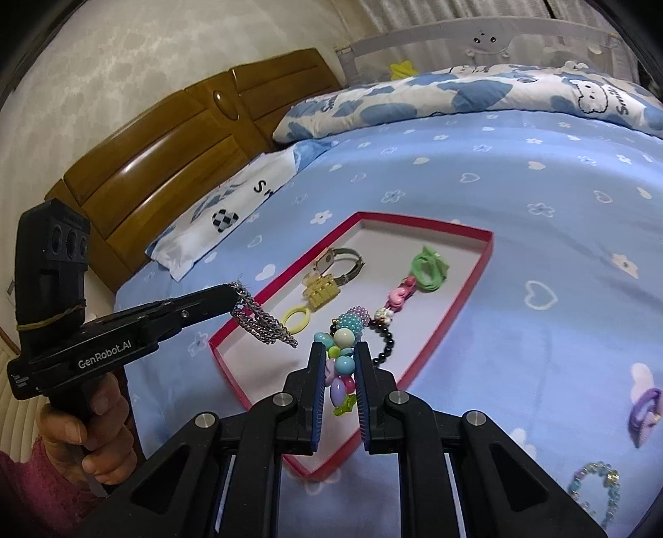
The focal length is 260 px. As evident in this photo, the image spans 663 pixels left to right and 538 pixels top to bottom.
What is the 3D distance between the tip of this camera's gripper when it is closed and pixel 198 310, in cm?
8.9

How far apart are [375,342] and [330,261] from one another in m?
0.14

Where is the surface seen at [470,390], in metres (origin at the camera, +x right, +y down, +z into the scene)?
(0.100, 0.080, 0.159)

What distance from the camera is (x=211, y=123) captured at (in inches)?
33.10

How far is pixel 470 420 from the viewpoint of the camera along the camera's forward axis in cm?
6.2

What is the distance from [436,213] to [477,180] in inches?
4.53

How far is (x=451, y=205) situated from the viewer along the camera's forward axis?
329 millimetres

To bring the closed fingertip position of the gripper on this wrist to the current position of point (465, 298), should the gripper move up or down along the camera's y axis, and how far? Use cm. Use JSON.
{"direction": "up", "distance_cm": 2.3}

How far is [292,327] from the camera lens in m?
0.28

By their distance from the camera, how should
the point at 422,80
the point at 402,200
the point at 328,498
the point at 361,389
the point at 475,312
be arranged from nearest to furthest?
the point at 361,389, the point at 328,498, the point at 475,312, the point at 402,200, the point at 422,80

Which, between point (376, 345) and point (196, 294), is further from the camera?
point (376, 345)

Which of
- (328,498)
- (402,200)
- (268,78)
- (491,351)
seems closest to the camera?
(328,498)

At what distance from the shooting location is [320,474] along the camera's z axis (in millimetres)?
138

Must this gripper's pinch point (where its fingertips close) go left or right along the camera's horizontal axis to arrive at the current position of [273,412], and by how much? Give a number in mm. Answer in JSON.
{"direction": "left", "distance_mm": 21}

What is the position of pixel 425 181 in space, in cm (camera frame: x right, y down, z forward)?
(15.8, -18.1, 40.4)

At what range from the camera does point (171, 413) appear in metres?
0.25

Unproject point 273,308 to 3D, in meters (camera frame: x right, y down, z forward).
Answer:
(-0.079, 0.032, 0.319)

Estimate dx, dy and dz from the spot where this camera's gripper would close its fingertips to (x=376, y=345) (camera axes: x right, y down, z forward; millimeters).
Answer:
(35, 19, 93)

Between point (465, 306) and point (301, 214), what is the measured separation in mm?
379

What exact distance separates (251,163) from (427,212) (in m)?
0.92

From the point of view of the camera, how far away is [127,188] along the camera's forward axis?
65.9 cm

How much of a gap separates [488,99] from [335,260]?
78.9cm

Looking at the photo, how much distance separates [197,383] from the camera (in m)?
0.27

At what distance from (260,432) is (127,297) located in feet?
2.67

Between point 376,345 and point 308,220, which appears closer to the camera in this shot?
point 376,345

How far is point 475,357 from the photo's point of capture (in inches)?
6.92

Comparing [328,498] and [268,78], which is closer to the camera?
[328,498]
